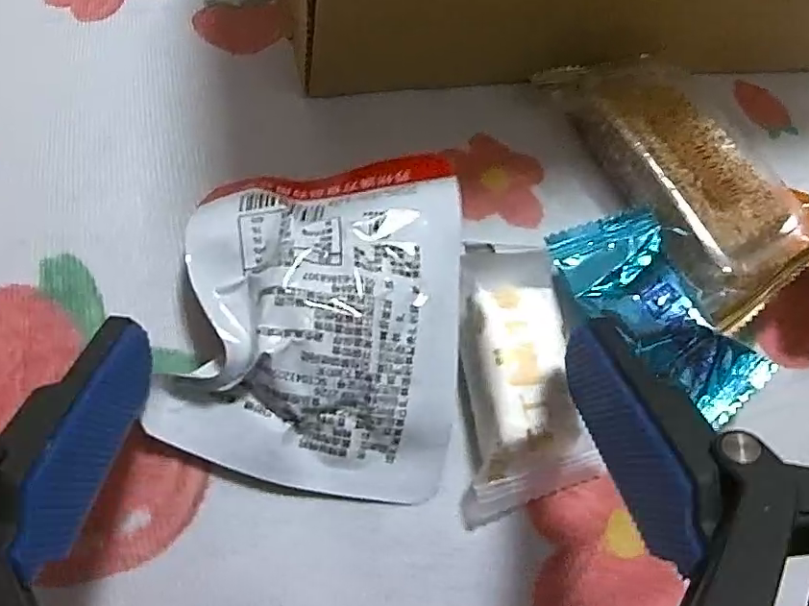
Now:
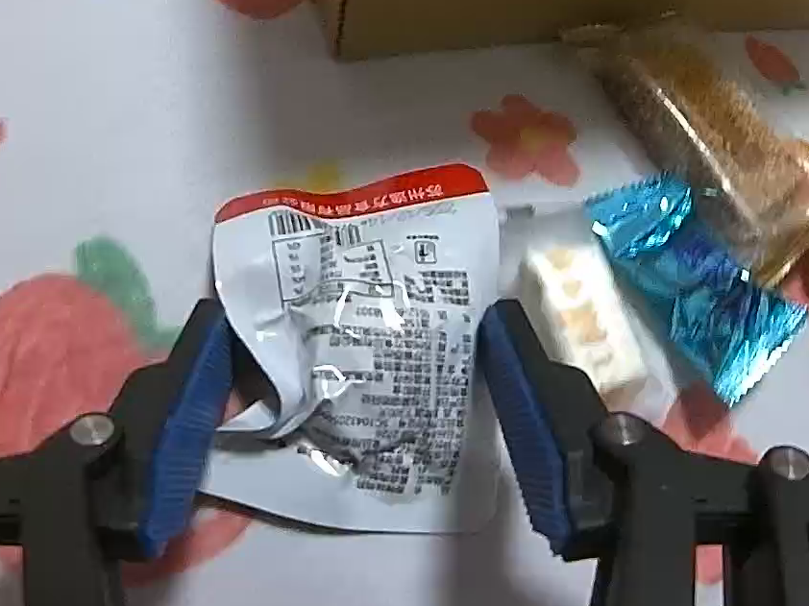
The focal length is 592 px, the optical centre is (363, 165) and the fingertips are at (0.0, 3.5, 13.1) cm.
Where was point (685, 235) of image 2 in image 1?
[651, 279]
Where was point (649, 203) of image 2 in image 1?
[615, 241]
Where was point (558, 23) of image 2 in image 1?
[532, 65]
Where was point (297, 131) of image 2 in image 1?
[260, 164]
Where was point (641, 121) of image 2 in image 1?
[610, 161]
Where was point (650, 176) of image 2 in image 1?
[618, 213]
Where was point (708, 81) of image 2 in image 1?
[682, 119]
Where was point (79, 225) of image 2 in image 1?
[46, 242]
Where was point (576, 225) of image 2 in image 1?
[532, 266]
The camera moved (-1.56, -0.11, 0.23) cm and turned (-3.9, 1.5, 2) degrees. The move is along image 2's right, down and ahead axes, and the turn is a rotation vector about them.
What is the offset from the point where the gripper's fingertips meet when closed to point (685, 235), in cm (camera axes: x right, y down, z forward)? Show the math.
In image 1: (651, 279)
Lens distortion: too large to triangulate
Depth by eye ≈ 14.1 cm
Right of the camera ≈ 8.6 cm
Down from the camera ≈ 1.9 cm
From the fingertips = (right, down, depth) - fingertips = (8.6, 1.9, 14.1) - (0.0, 3.5, 13.1) = (8.6, -1.6, 1.0) cm
Between the fingers? no
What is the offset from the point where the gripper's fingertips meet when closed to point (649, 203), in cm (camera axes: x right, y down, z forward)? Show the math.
In image 1: (615, 241)
Lens distortion: too large to triangulate
Depth by eye ≈ 14.7 cm
Right of the camera ≈ 7.8 cm
Down from the camera ≈ 1.0 cm
From the fingertips = (right, down, depth) - fingertips = (7.8, 1.0, 14.7) - (0.0, 3.5, 13.1) = (7.8, -2.5, 1.6) cm
Between the fingers? no
